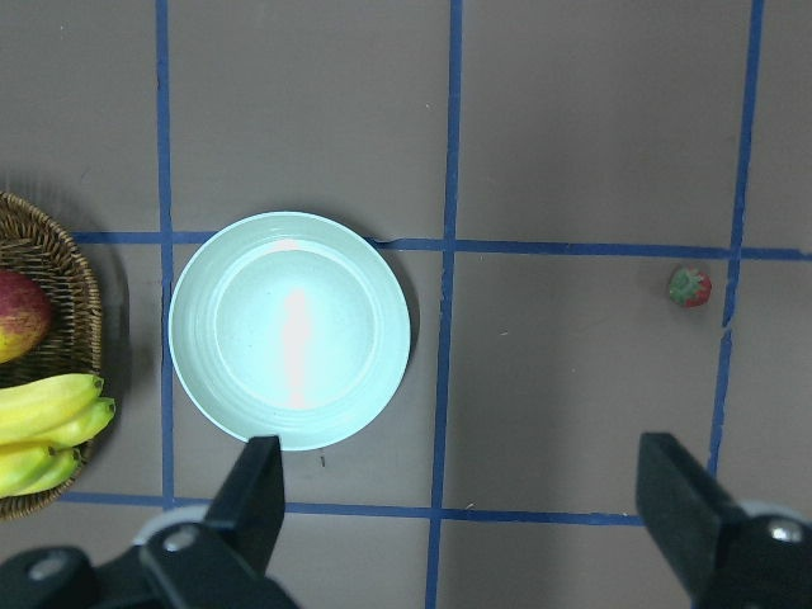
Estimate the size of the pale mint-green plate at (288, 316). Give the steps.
True size ≈ 19.6 cm
Edges: (169, 331), (409, 331)
Apparent size = 409 - 169 = 240 px
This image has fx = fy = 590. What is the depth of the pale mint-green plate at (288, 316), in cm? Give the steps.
Depth = focal length × true size / apparent size = 590 × 19.6 / 240 = 48.2 cm
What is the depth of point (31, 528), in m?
0.532
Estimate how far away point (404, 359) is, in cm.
48.7
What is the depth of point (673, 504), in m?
0.124
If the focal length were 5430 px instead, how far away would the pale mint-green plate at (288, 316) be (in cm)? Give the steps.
Depth = focal length × true size / apparent size = 5430 × 19.6 / 240 = 443.5 cm
